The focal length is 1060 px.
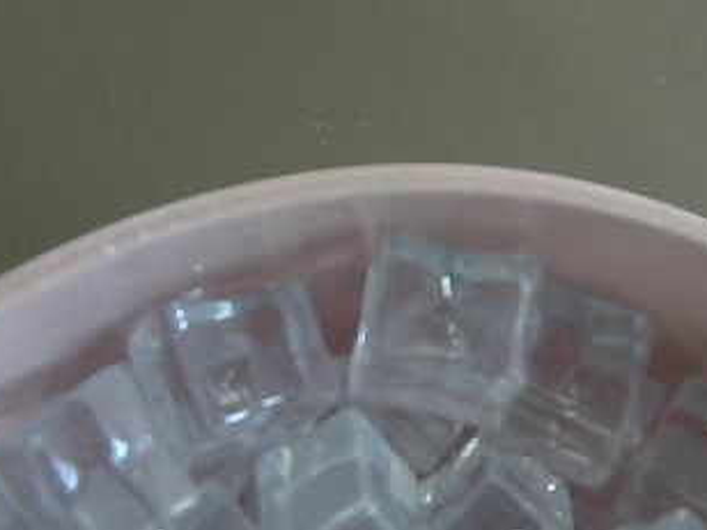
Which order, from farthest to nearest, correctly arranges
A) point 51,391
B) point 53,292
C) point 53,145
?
point 53,145 > point 51,391 > point 53,292

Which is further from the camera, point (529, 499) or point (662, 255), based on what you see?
point (529, 499)

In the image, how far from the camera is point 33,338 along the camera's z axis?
0.144m

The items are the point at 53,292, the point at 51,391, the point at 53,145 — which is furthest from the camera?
the point at 53,145

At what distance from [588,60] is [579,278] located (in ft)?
0.309

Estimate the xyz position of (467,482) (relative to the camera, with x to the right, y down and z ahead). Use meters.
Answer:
(0.018, 0.035, 0.172)

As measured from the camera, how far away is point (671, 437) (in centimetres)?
17.3

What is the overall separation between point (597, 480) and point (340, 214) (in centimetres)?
6.6

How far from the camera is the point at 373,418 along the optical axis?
170 mm

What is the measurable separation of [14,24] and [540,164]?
0.115 m

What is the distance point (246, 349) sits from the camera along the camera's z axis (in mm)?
164

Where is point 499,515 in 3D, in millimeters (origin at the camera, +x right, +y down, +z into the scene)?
(24, 40, 173)

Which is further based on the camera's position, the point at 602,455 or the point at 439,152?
the point at 439,152

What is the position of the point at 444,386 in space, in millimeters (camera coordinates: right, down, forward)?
(14, 18, 161)

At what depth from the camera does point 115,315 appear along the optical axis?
155 mm

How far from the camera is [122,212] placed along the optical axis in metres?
0.227

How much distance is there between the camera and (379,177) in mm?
133

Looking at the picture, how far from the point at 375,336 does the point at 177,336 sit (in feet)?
0.094

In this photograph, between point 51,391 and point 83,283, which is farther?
point 51,391

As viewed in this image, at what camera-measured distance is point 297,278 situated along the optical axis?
16.1 cm

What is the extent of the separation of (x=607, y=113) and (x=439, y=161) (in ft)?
0.135

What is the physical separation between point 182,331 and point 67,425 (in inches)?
0.80

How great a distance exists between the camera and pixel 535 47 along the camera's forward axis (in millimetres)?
237
